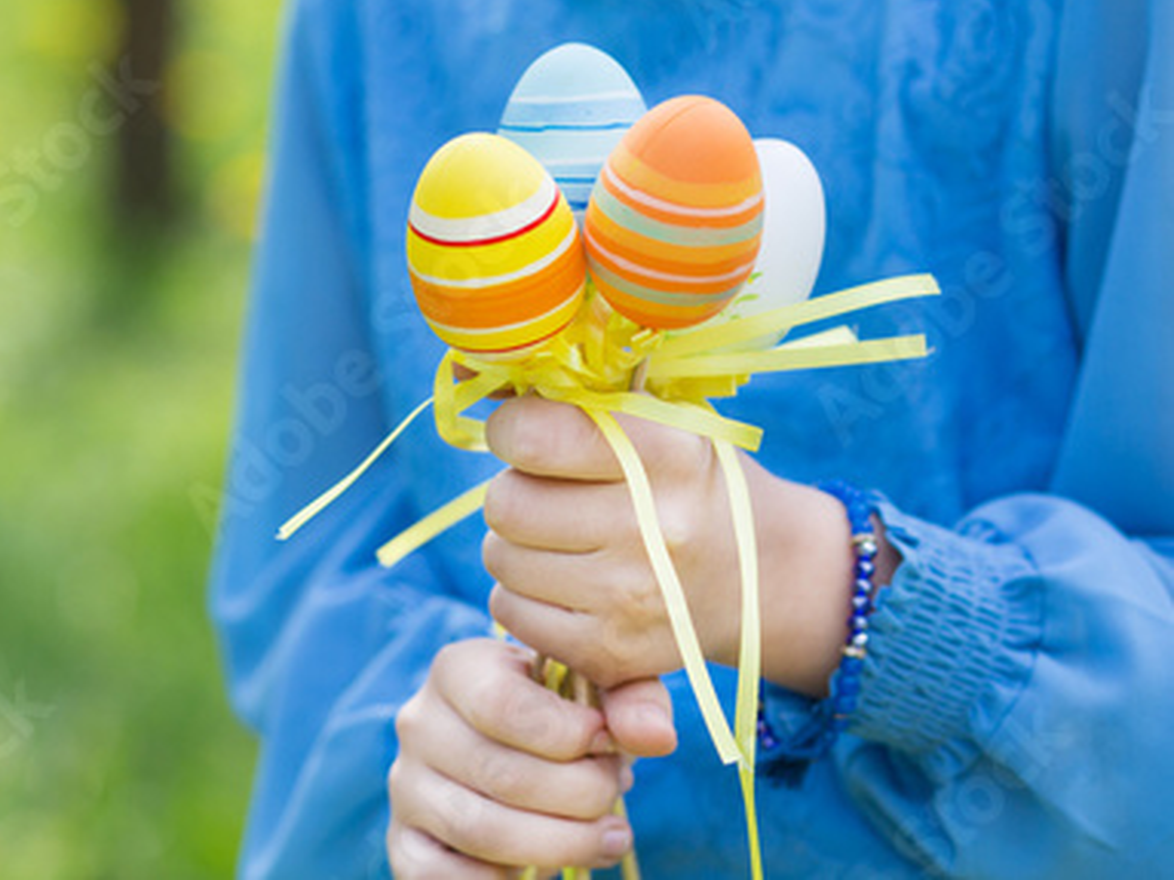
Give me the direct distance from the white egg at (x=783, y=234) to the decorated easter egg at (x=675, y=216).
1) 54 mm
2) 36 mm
1
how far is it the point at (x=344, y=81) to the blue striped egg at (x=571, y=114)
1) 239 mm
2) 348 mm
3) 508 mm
1
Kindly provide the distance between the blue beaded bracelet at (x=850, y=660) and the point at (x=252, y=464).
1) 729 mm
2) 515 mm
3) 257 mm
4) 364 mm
3
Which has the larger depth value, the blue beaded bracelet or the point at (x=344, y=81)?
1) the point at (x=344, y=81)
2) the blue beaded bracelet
1
